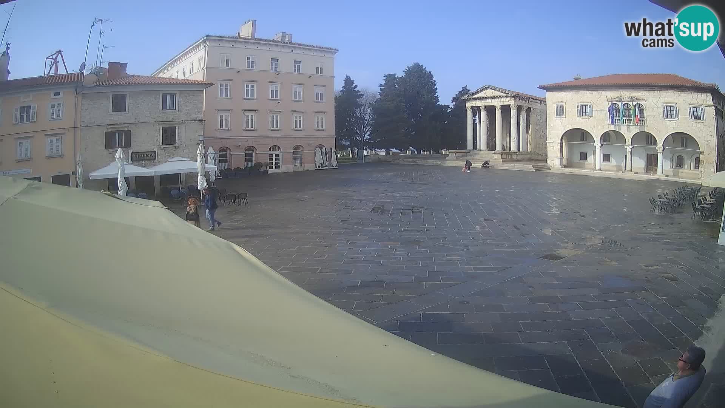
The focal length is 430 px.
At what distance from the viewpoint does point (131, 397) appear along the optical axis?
1.30m

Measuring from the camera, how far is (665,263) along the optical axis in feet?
24.3

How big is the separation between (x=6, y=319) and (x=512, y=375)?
11.5 ft

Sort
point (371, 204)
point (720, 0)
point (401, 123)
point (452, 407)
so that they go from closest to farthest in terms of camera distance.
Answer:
point (452, 407) → point (720, 0) → point (371, 204) → point (401, 123)

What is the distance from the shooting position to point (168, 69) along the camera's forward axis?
20.2ft

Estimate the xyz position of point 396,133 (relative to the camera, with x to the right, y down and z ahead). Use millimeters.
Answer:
(3863, -7961, 48562)

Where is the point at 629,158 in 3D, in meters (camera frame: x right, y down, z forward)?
(12.98, -2.21, 20.88)

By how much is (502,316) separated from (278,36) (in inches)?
1275

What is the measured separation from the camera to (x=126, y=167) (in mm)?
4457

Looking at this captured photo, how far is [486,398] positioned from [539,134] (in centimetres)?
4982

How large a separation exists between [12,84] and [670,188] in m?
18.5

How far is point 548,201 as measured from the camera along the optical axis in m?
16.3

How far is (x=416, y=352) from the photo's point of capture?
2.28 m

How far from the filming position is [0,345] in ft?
4.21

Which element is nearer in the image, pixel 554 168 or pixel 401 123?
pixel 554 168

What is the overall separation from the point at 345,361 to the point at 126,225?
4.26 ft

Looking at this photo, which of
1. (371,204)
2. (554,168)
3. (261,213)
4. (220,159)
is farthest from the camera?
(554,168)

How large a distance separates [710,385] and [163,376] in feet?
13.3

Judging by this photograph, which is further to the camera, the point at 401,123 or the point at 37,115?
the point at 401,123

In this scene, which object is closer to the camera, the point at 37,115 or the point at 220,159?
the point at 37,115

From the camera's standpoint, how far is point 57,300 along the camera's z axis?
1380mm

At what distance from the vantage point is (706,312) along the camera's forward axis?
5.01m

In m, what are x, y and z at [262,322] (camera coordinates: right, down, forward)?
(-0.45, 0.54, 1.95)
